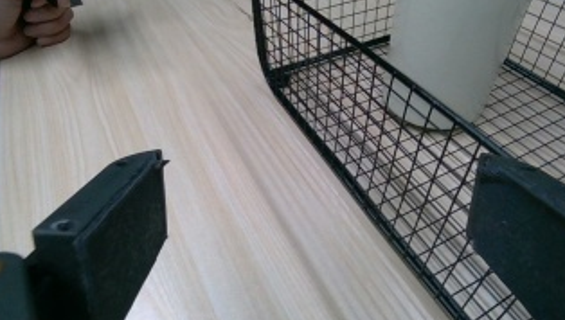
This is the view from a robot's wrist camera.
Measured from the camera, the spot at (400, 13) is 0.25 m away.
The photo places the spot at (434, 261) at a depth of 0.22 m.
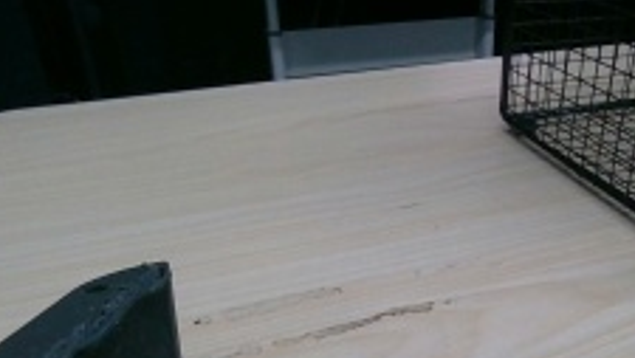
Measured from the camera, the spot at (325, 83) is 0.54 m away.
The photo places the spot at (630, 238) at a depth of 0.27 m.
